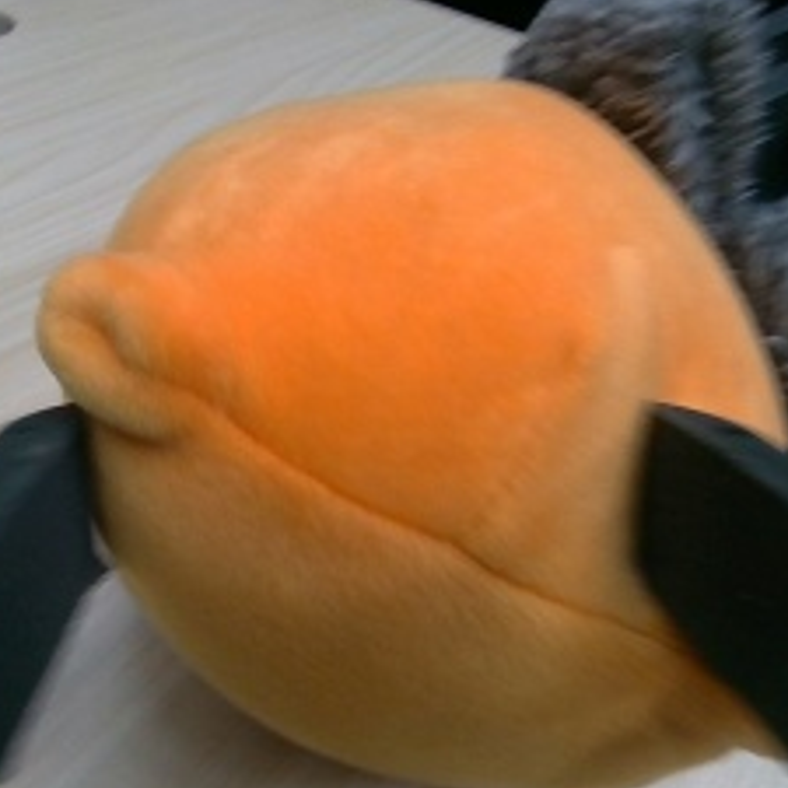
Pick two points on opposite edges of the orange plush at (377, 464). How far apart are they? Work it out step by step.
True size ≈ 8.5 cm
Opposite edges: (104, 530), (768, 372)
Size in the image = sqrt((768 - 104)^2 + (530 - 372)^2) = 683 px
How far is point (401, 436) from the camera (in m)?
0.08
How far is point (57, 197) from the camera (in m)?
0.28
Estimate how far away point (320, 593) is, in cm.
8.4
